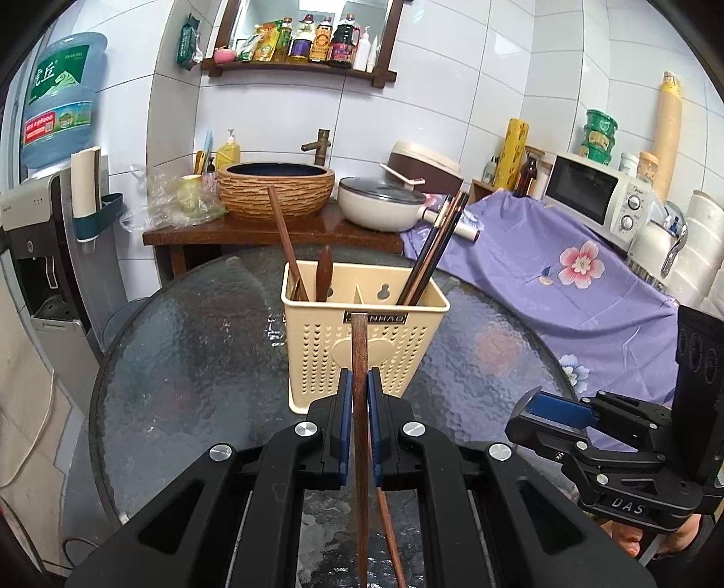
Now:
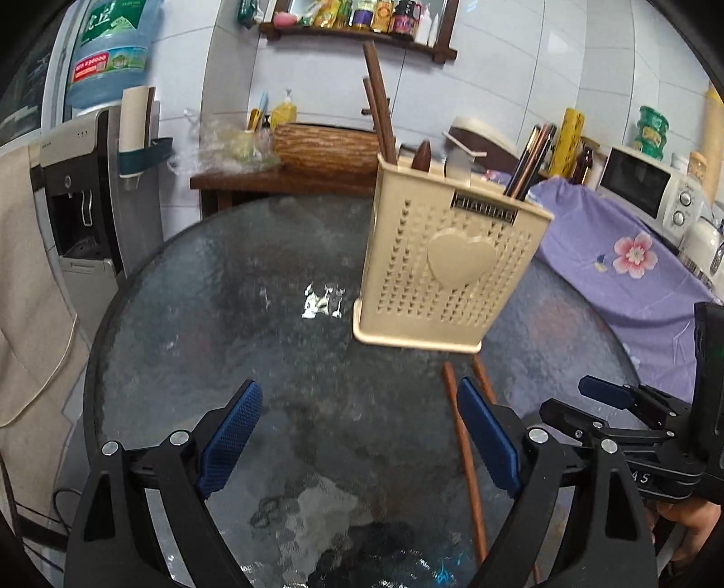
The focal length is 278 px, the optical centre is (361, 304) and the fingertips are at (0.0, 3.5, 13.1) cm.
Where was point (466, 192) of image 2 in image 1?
[356, 310]
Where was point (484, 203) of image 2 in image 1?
[373, 314]
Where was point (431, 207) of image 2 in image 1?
[327, 325]
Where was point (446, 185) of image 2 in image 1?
[337, 308]
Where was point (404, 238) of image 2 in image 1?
[310, 348]
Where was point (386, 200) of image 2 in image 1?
[289, 323]
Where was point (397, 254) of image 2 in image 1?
[307, 358]
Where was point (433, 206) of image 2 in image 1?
[329, 323]
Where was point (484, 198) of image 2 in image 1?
[373, 311]
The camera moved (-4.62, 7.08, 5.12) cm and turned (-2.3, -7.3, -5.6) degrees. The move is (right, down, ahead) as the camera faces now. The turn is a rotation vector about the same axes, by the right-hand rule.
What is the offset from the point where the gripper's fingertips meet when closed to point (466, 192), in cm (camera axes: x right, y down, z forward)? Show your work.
Match in image 1: (356, 310)
Lens distortion: too large to triangulate
Estimated depth ≈ 16.4 cm
Right of the camera ≈ 7.0 cm
Down from the camera ≈ -7.4 cm
From the fingertips = (right, down, depth) − fingertips = (7.0, -7.4, 16.4) − (0.0, 3.5, 13.1) = (7.0, -10.9, 3.3) cm
If I closed now, would that point be between the fingertips? no
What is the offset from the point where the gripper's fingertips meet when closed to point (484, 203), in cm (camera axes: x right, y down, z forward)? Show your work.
Match in image 1: (373, 314)
Lens distortion: too large to triangulate
Estimated depth ≈ 16.8 cm
Right of the camera ≈ 8.4 cm
Down from the camera ≈ -6.9 cm
From the fingertips = (right, down, depth) − fingertips = (8.4, -6.9, 16.8) − (0.0, 3.5, 13.1) = (8.4, -10.4, 3.7) cm
If I closed now, would that point be between the fingertips? no
